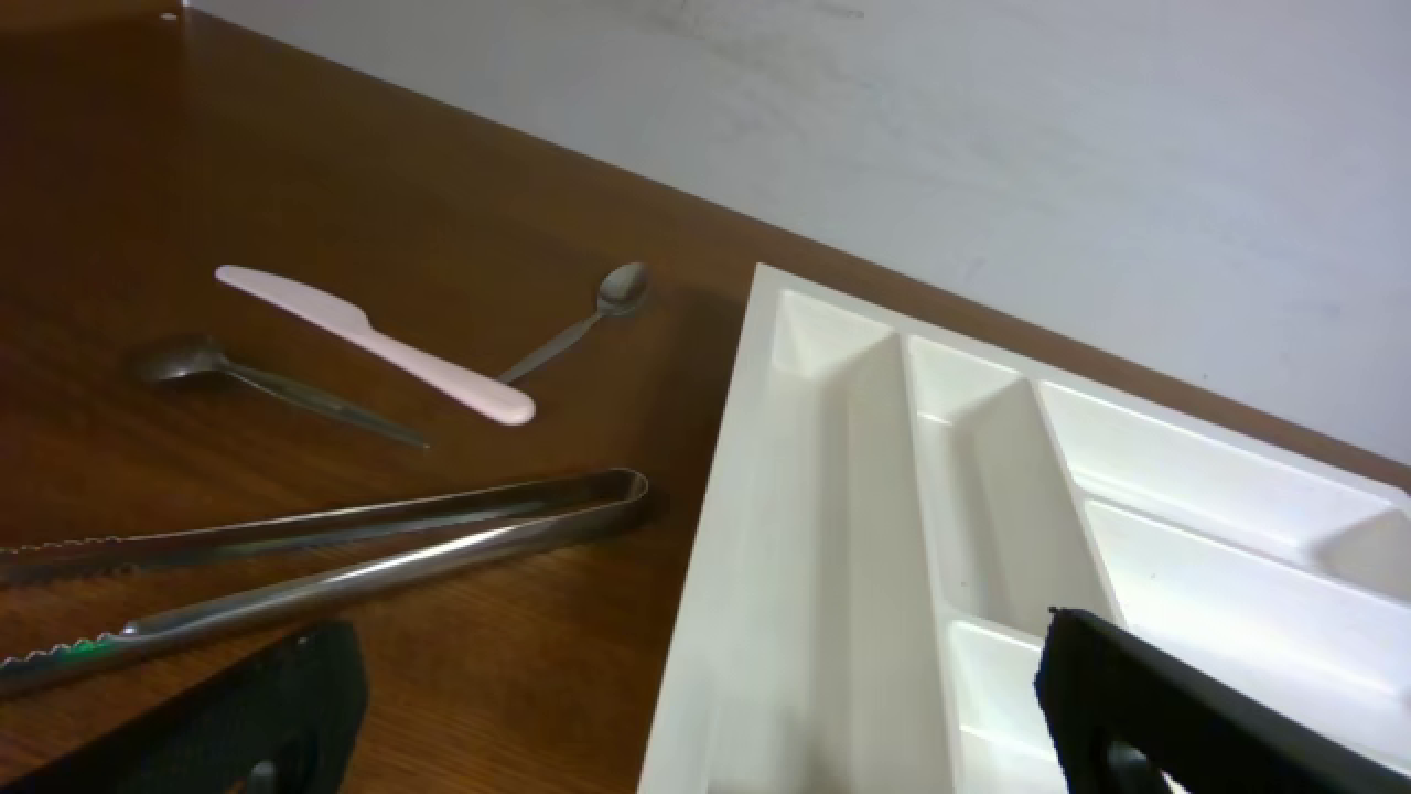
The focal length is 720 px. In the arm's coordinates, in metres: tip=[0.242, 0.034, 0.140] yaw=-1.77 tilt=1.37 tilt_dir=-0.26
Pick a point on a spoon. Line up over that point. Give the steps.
Spoon: pixel (625, 285)
Where the gripper would land: below the picture
Gap right in the picture ≈ -0.009 m
Gap up in the picture ≈ 0.354 m
Picture right, in the arm's axes = (cos(yaw), sin(yaw)) = (cos(-1.77), sin(-1.77)) = (-0.198, -0.980)
Picture up, in the arm's axes = (-sin(yaw), cos(yaw)) = (0.980, -0.198)
Move = gap right * picture right + gap up * picture up = -0.009 * (-0.198, -0.980) + 0.354 * (0.980, -0.198) = (0.349, -0.061) m
Goal = tip + move = (0.242, 0.034) + (0.349, -0.061) = (0.591, -0.027) m
Length of the move = sqrt(0.349^2 + (-0.061)^2) = 0.354 m
Lined up before the move (within 0.02 m)? 0.354 >= 0.02, so no
